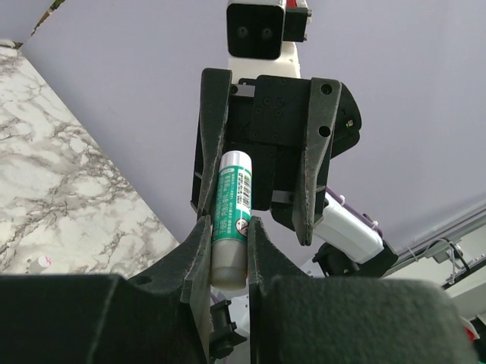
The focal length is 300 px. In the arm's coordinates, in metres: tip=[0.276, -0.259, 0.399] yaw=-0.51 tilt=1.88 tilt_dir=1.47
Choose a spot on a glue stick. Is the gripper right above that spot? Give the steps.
Glue stick: pixel (233, 193)
Spot straight below the gripper: (232, 223)
Offset right in the picture ≈ -0.009 m
Offset up in the picture ≈ 0.009 m
Picture right, in the arm's axes = (cos(yaw), sin(yaw)) = (cos(-0.51), sin(-0.51)) = (0.873, -0.488)
Picture up, in the arm's axes = (-sin(yaw), cos(yaw)) = (0.488, 0.873)
Move = offset right · picture right + offset up · picture up = -0.009 · (0.873, -0.488) + 0.009 · (0.488, 0.873) = (-0.003, 0.012) m
Goal = tip + move = (0.276, -0.259) + (-0.003, 0.012) = (0.273, -0.247) m
Distance to move = √((-0.003)² + 0.012²) = 0.012 m
Lined up (within 0.02 m)? 0.012 < 0.02, so yes
